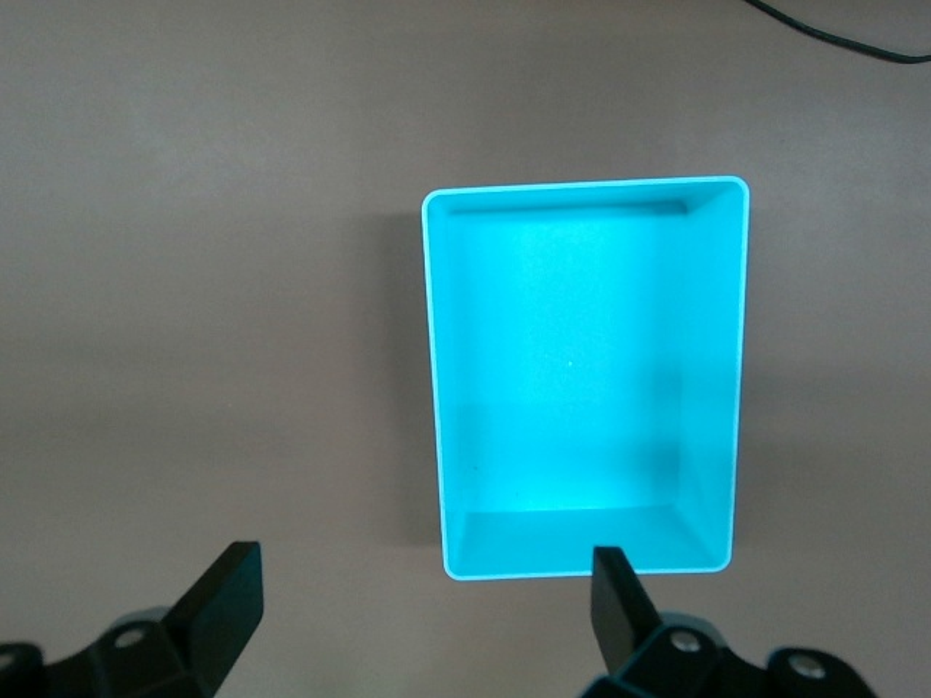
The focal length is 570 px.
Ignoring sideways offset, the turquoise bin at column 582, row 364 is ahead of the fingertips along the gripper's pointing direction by 38.0 cm.
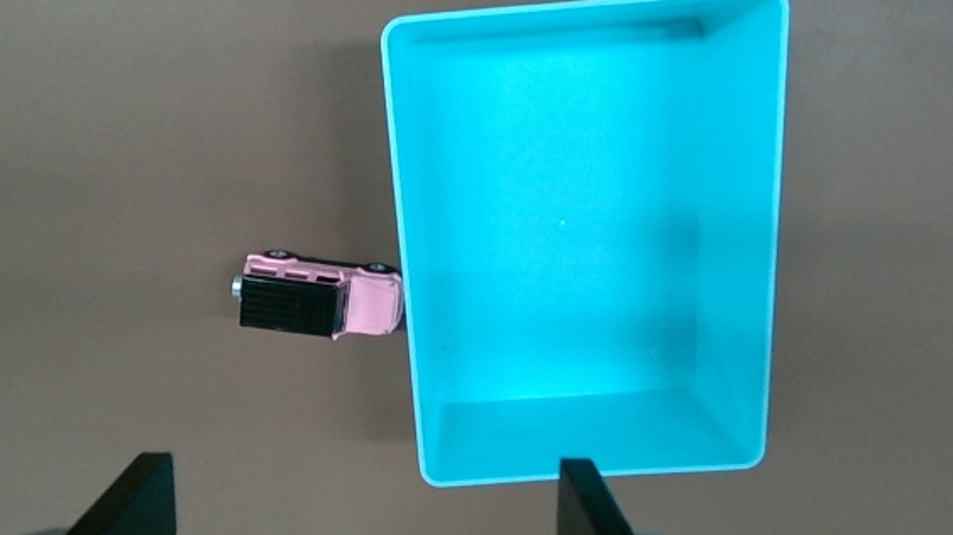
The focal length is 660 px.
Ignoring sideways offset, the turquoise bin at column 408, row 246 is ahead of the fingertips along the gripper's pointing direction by 28.0 cm.
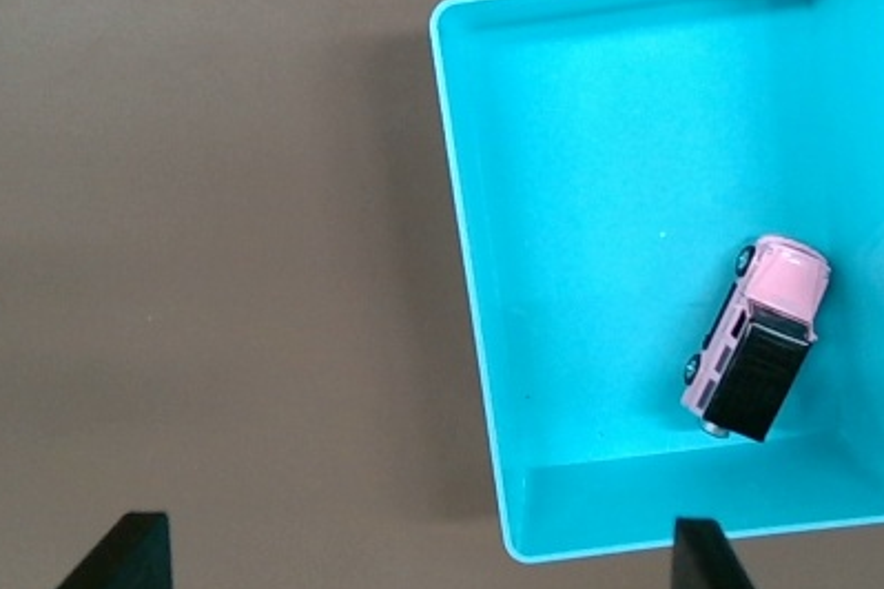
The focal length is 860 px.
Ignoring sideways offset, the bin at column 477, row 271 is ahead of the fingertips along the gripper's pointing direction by 32.2 cm.
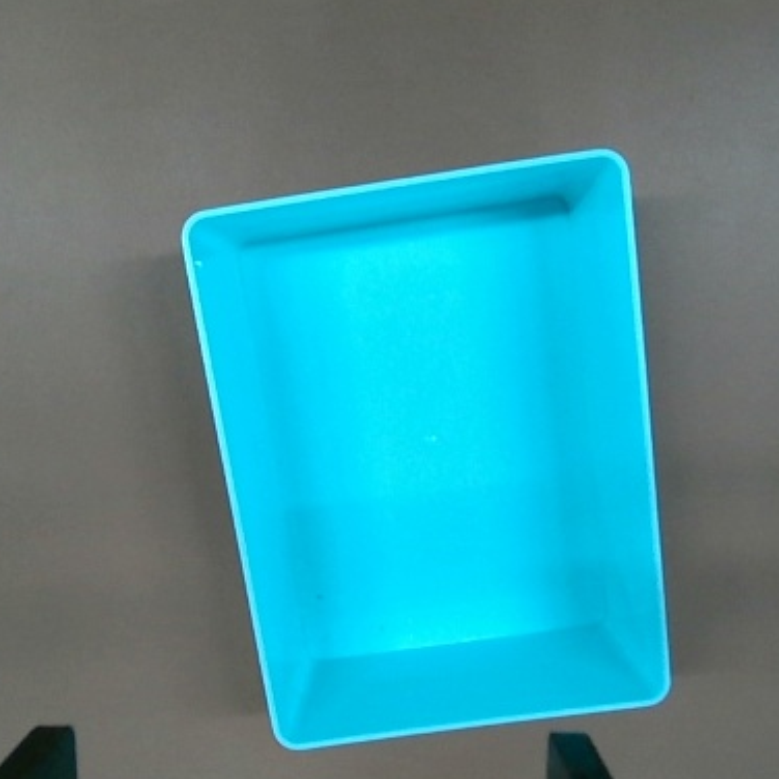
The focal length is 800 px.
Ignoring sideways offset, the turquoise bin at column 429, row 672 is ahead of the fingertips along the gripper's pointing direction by 36.7 cm.
